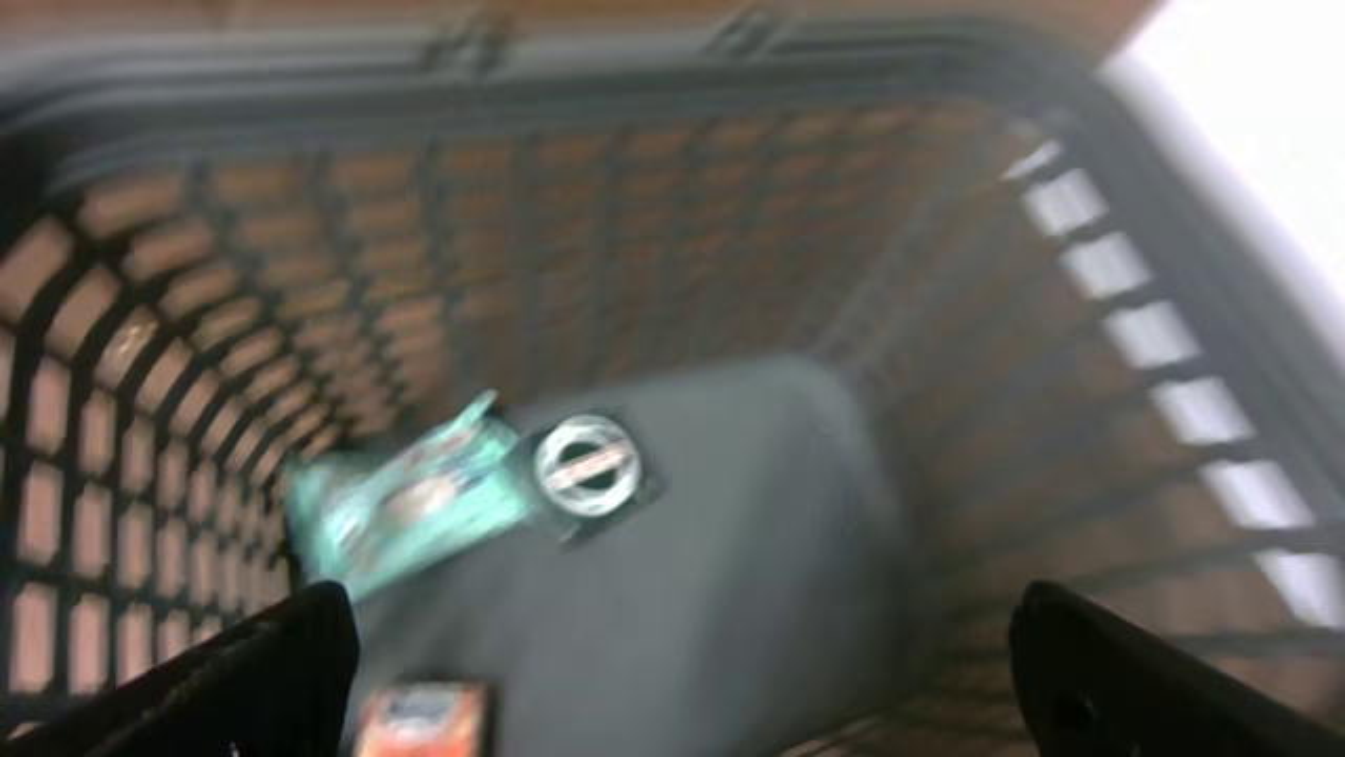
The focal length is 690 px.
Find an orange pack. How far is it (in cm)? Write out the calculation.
Location: (421, 713)
Endpoints: (364, 719), (488, 719)
Apparent size = 488 − 364 = 124 px
Real size ≈ 6.0 cm
Depth = focal length × real size / apparent size = 690 × 6.0 / 124 = 33.4 cm
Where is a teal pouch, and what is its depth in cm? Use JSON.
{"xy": [404, 499], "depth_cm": 35.6}
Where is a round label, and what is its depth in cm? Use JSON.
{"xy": [585, 463], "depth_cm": 39.0}
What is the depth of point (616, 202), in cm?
30.4
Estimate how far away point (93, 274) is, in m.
0.227
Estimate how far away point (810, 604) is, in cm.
41.2
